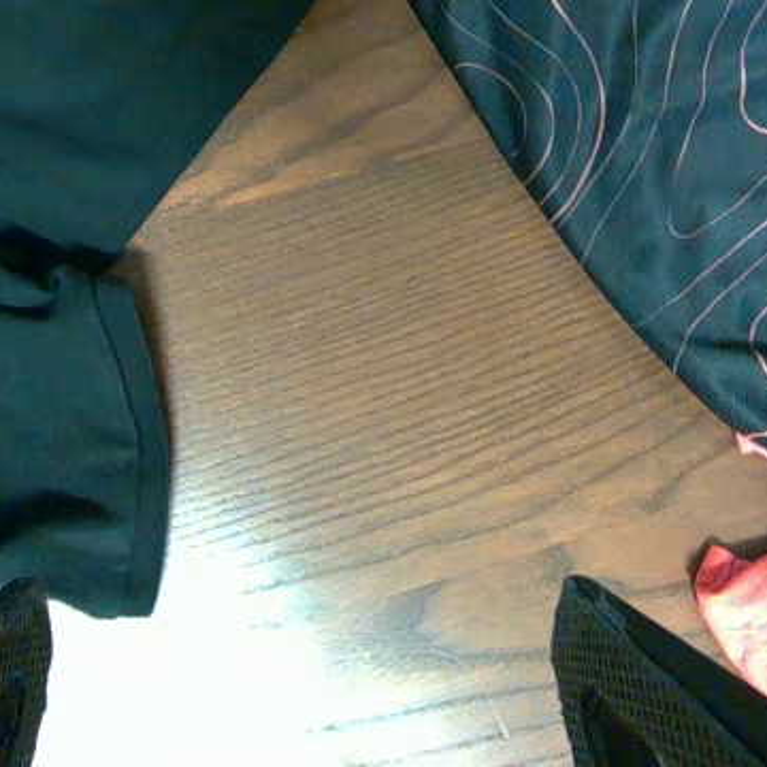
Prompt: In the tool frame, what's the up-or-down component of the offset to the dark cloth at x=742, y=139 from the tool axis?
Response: 1.8 inches up

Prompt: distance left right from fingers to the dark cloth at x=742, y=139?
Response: 7.0 inches right

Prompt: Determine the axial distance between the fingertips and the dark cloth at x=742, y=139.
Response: 8.7 inches

